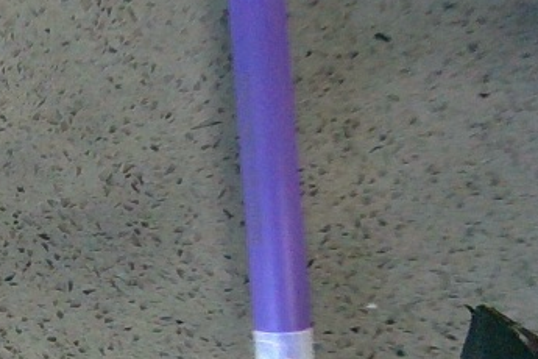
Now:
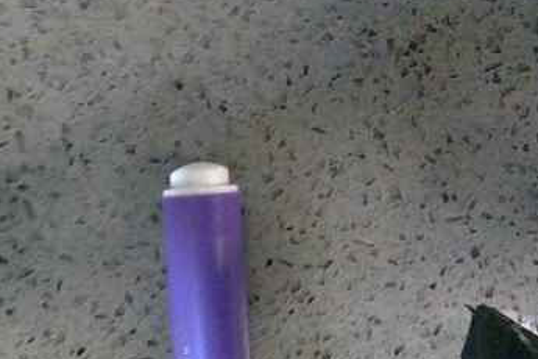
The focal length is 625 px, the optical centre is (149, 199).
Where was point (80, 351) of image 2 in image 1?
[166, 116]
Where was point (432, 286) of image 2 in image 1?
[442, 70]
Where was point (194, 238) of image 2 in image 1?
[251, 16]
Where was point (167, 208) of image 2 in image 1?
[231, 0]
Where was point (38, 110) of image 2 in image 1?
out of view
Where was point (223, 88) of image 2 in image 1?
out of view
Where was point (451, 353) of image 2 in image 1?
[459, 122]
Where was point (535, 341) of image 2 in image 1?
on the gripper
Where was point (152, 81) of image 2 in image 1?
out of view
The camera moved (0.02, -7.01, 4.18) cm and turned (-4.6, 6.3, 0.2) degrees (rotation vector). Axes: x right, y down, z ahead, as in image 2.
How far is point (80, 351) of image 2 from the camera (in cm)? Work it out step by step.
Same point in image 1: (166, 116)
Lens distortion: small
Without the rotation = (166, 116) rotated by (4.6, -6.3, -0.2) degrees = (96, 64)
Disparity in y = 64 − 351 = -287 px
Pixels from centre = 64 − 199 = -135 px
Depth = (focal length × move down − pixels from centre × move ahead) ÷ disparity = (625 × (-7.01) − (-135) × 4.18) ÷ (-287) = (-4381.25 − (-564.3)) ÷ (-287) = -3816.95 ÷ (-287) = 13.3 cm
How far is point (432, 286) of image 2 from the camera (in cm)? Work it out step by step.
Same point in image 1: (442, 70)
Lens distortion: small
Without the rotation = (442, 70) rotated by (4.6, -6.3, -0.2) degrees = (366, 23)
Disparity in y = 23 − 286 = -263 px
Pixels from centre = 23 − 199 = -176 px
Depth = (focal length × move down − pixels from centre × move ahead) ÷ disparity = (625 × (-7.01) − (-176) × 4.18) ÷ (-263) = (-4381.25 − (-735.68)) ÷ (-263) = -3645.57 ÷ (-263) = 13.9 cm
